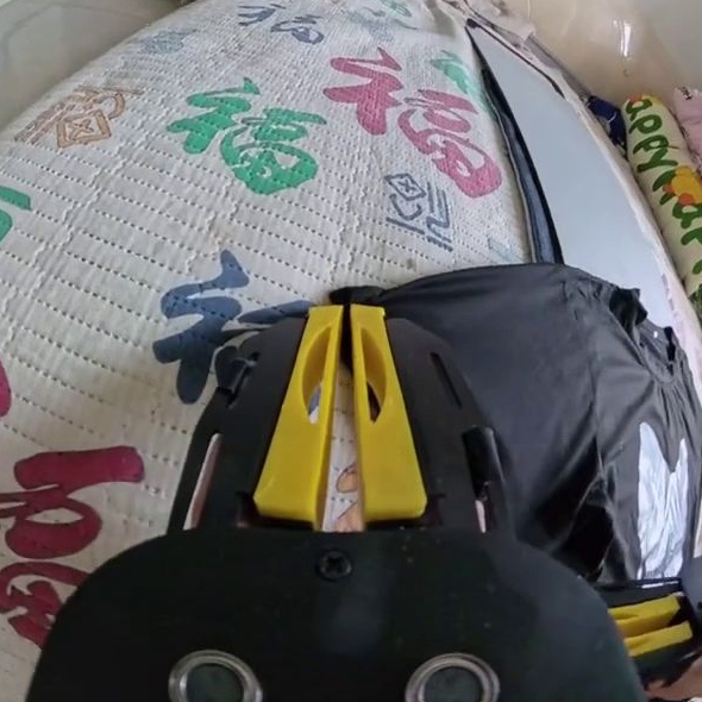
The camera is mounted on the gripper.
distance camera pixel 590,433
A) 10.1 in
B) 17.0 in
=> A
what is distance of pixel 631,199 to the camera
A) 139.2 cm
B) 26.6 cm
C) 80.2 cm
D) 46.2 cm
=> C
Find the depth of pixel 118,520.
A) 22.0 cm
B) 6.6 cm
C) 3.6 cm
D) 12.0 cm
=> D
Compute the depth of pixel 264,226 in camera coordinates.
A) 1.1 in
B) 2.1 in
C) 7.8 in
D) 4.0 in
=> C
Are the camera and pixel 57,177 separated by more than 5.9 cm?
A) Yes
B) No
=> A
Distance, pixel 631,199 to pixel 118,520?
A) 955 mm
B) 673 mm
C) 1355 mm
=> C
